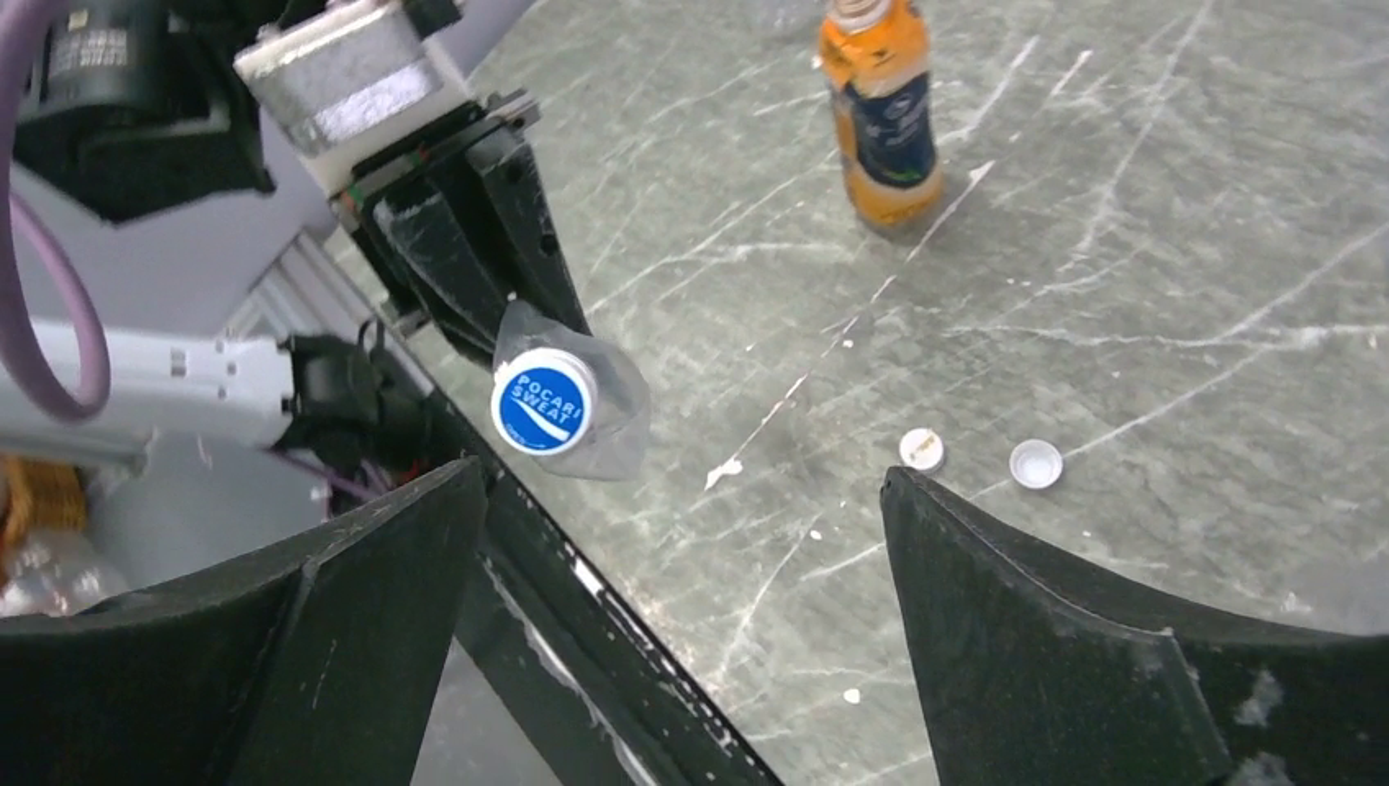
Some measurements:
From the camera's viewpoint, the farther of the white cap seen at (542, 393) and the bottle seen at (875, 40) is the bottle.
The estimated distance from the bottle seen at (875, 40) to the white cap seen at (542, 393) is 0.281 m.
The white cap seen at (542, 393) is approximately 0.029 m in width.
